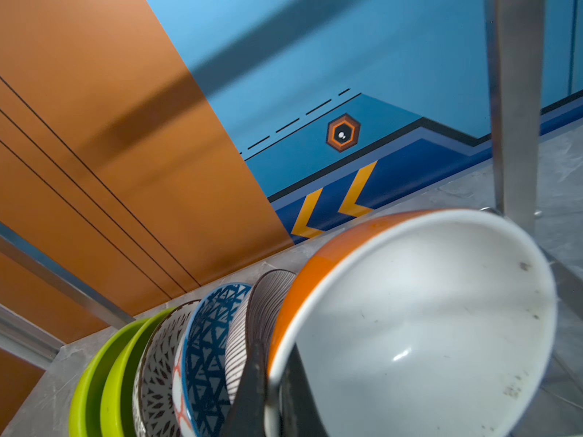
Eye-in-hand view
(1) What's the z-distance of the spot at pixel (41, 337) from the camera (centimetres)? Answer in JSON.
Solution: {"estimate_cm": 51.4}
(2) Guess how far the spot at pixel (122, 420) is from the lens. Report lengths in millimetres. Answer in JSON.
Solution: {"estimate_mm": 146}
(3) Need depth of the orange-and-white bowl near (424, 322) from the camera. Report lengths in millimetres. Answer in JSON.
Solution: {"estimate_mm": 129}
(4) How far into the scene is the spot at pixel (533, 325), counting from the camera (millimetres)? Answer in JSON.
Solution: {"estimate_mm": 105}
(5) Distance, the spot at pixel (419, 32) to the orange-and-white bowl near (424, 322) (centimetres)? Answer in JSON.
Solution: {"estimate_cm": 29.6}
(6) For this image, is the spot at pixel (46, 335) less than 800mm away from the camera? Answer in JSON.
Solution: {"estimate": true}
